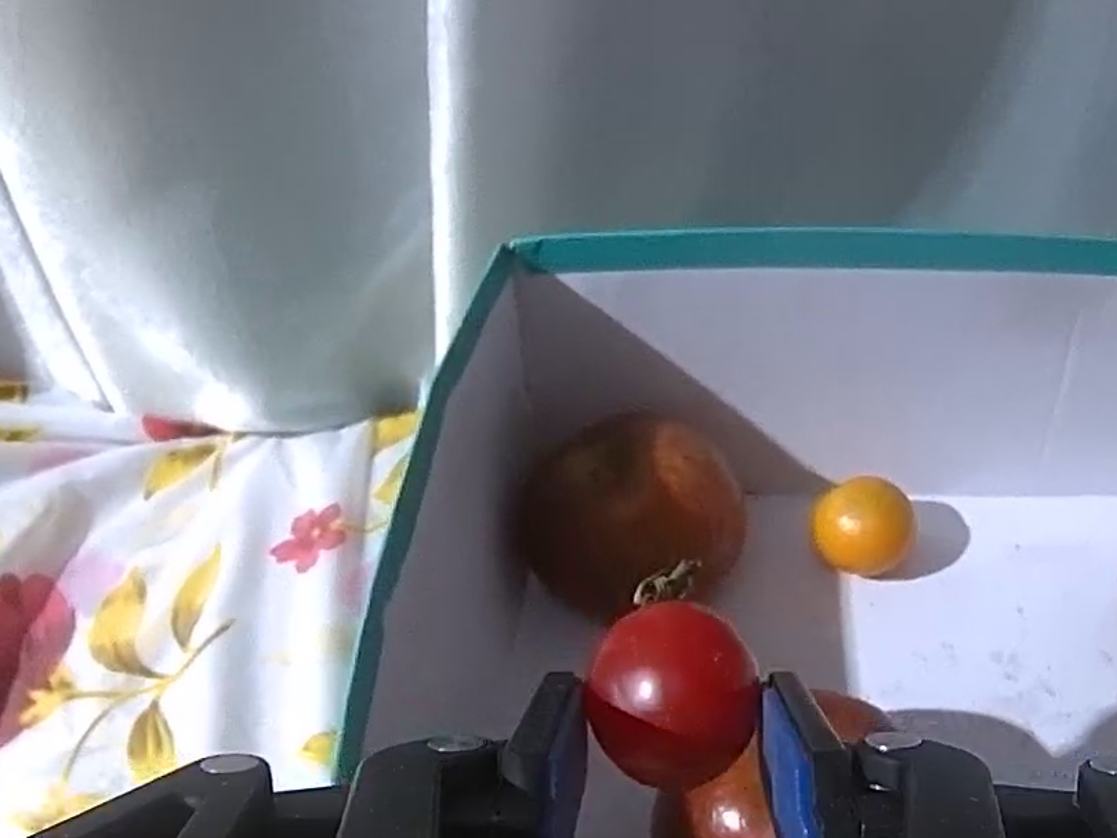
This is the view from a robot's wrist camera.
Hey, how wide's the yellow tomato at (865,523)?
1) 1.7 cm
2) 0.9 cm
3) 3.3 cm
3)
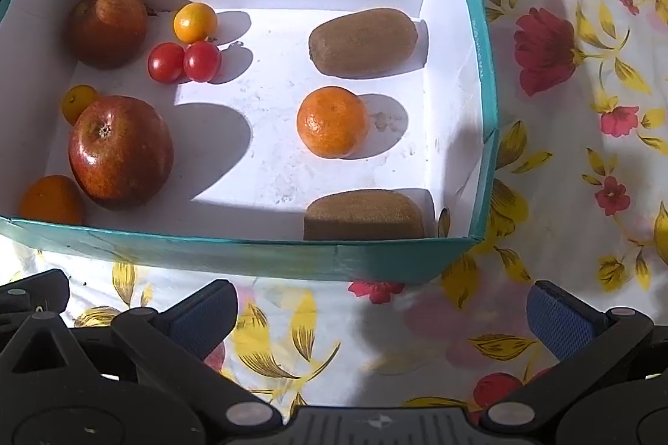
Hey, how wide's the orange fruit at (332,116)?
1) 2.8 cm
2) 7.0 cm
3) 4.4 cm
3)
